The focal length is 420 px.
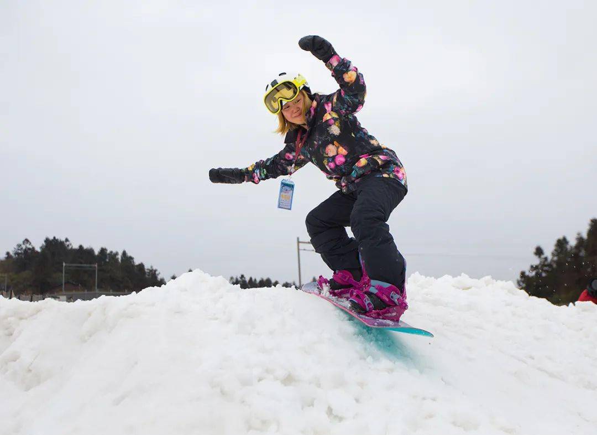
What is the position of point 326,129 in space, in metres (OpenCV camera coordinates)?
(0.24, -0.76, 3.63)

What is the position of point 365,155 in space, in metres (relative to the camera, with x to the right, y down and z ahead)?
(0.57, -0.52, 3.57)

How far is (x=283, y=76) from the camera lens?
3.69 m

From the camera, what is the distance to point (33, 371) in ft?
8.64

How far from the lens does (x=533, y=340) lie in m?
4.27

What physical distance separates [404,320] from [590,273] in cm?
2752

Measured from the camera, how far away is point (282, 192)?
4.57 metres

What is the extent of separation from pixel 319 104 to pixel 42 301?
282 centimetres

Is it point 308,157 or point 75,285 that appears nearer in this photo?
point 308,157

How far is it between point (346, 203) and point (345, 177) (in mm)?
371

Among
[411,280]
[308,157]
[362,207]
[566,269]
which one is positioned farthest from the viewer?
[566,269]

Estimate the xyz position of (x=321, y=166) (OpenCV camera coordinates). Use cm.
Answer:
(21, -47, 385)

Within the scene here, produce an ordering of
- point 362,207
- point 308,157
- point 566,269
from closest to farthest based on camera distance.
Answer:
point 362,207 < point 308,157 < point 566,269

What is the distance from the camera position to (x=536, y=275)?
101 ft

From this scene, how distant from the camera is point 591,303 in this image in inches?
223

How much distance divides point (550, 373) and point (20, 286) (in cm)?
3549

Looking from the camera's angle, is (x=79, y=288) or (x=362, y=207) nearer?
(x=362, y=207)

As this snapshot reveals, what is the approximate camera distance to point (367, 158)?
139 inches

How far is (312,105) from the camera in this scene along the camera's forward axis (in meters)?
3.71

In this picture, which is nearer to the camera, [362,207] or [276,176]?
[362,207]

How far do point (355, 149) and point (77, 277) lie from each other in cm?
3293

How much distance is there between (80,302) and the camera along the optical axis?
3.31 m

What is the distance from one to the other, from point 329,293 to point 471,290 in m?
2.65
